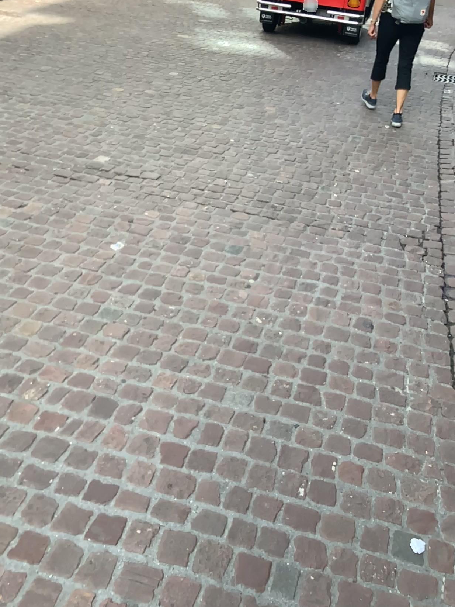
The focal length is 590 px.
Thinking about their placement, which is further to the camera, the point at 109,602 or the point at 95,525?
the point at 95,525

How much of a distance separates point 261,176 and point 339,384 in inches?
80.5

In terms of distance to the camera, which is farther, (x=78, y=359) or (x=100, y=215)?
(x=100, y=215)

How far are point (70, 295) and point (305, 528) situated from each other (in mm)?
1449

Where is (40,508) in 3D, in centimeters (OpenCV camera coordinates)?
(-53, 58, 170)

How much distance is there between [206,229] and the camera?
3226mm

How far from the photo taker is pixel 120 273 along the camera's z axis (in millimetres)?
2782

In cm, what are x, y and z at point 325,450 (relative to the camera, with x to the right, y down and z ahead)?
(32, 49, 196)

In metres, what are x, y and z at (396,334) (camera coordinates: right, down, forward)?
(0.73, 0.13, 2.54)

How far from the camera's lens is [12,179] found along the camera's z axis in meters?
3.58

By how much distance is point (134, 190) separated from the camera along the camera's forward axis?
11.7ft

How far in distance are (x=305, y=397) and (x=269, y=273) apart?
877mm

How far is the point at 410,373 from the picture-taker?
91.7 inches

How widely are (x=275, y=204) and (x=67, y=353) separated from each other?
1.76 m

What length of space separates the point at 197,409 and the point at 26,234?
1.50 meters

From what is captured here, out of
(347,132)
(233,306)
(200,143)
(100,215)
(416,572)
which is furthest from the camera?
(347,132)

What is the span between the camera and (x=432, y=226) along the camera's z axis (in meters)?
3.48

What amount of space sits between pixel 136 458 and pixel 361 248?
1825 millimetres

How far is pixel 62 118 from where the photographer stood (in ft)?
15.3

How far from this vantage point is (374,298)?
2768mm

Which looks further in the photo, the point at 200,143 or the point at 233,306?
the point at 200,143

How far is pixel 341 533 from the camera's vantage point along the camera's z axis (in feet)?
5.56

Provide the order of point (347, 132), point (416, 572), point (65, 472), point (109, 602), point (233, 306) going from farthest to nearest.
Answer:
point (347, 132) > point (233, 306) > point (65, 472) > point (416, 572) > point (109, 602)
